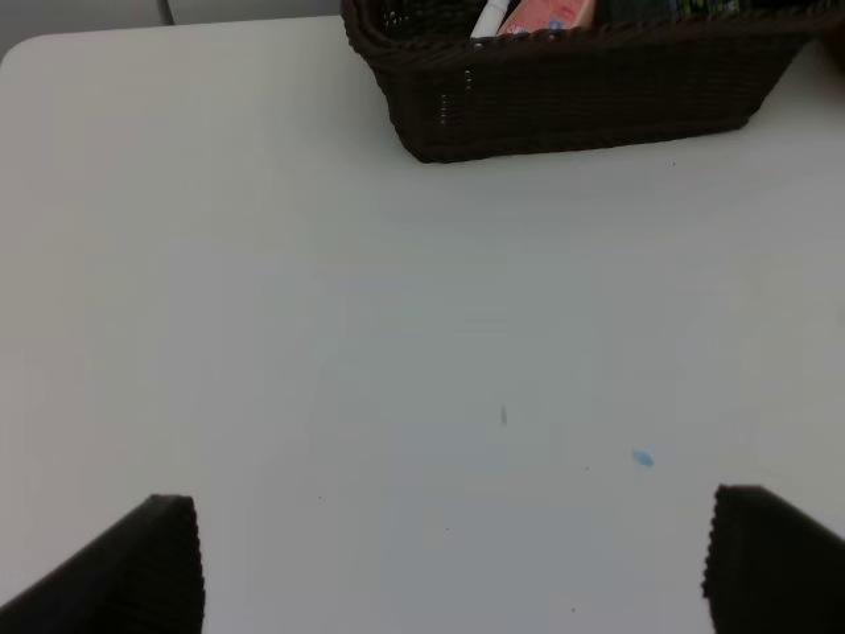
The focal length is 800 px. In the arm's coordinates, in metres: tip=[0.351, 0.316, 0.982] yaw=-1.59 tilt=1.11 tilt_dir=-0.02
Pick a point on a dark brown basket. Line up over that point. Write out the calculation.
Dark brown basket: pixel (658, 79)
Spot straight below the gripper: below the picture
Offset right in the picture ≈ 0.139 m
Offset up in the picture ≈ 0.376 m
Picture right, in the arm's axes = (cos(yaw), sin(yaw)) = (cos(-1.59), sin(-1.59)) = (-0.019, -1.000)
Picture up, in the arm's axes = (-sin(yaw), cos(yaw)) = (1.000, -0.019)
Move = offset right × picture right + offset up × picture up = 0.139 × (-0.019, -1.000) + 0.376 × (1.000, -0.019) = (0.373, -0.146) m
New position = tip + move = (0.351, 0.316) + (0.373, -0.146) = (0.724, 0.170) m
Distance to move = √(0.373² + (-0.146)²) = 0.401 m
Lined up before the move (within 0.02 m)? 0.401 ≥ 0.02, so no
